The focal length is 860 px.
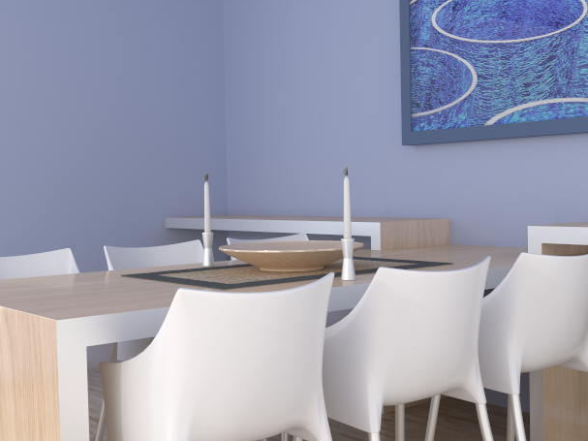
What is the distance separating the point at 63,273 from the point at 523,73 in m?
2.04

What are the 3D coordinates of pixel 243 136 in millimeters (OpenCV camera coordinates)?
(-310, -519, 5290)

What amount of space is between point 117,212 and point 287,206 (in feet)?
3.22

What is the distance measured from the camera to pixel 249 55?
17.1 feet

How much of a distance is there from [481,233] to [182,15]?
94.8 inches

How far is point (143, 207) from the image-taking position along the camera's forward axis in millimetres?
5071

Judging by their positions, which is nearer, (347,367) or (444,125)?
(347,367)

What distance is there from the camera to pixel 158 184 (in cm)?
513

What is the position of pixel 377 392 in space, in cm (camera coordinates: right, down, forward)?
(22, 44, 222)

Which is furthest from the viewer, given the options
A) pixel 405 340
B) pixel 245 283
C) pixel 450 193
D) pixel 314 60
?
pixel 314 60

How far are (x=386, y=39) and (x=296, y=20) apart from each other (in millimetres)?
728

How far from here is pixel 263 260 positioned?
276 cm

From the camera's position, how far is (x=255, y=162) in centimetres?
521

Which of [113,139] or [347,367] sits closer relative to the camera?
[347,367]

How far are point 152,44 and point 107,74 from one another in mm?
361

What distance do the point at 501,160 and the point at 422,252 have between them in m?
0.59

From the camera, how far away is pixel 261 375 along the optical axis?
190 centimetres

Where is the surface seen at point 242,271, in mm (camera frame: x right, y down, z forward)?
(-173, 173, 2888)

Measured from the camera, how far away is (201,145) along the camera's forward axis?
5.32 m

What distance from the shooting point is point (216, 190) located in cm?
539

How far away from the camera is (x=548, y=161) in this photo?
361 cm

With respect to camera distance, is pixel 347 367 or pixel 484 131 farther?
pixel 484 131

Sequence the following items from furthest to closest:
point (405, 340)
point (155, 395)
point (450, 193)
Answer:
point (450, 193) → point (405, 340) → point (155, 395)
